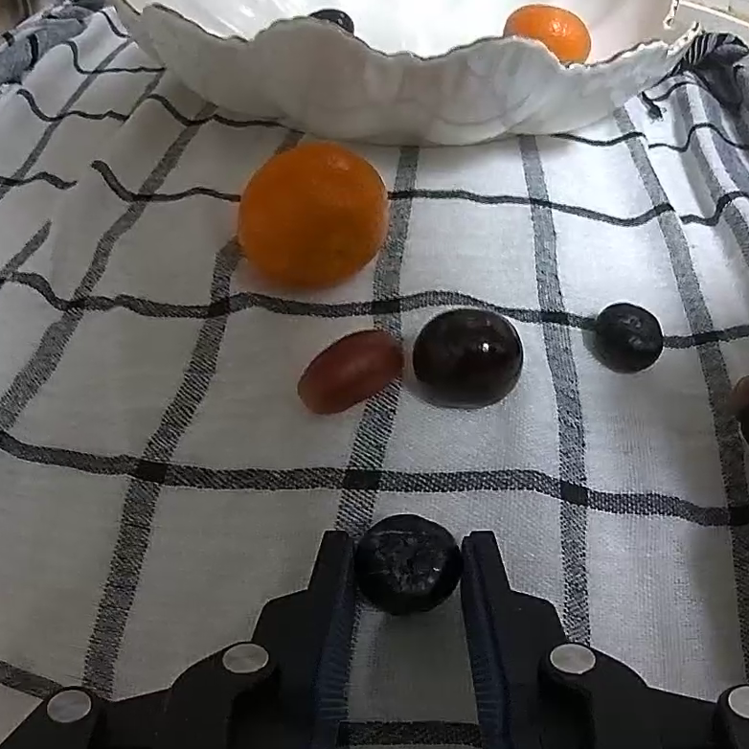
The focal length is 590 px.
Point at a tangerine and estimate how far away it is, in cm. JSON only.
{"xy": [315, 207], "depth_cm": 15.5}
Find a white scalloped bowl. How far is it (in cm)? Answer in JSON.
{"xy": [426, 69], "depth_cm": 16.3}
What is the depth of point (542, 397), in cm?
16.2
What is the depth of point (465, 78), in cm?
16.6
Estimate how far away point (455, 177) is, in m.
0.222
